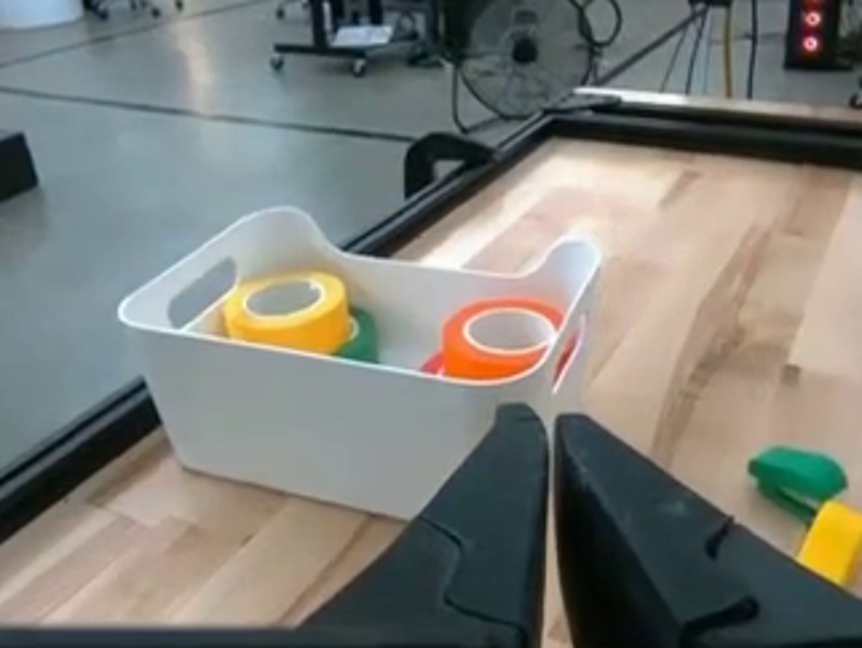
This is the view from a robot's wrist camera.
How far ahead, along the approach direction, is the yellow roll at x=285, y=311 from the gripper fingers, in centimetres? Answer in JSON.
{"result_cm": 32.0}
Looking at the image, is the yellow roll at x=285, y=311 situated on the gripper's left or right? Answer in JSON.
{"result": "left"}
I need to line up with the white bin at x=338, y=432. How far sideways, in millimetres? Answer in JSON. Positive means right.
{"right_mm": -63}
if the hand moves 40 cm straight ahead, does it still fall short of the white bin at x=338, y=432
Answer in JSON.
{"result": false}
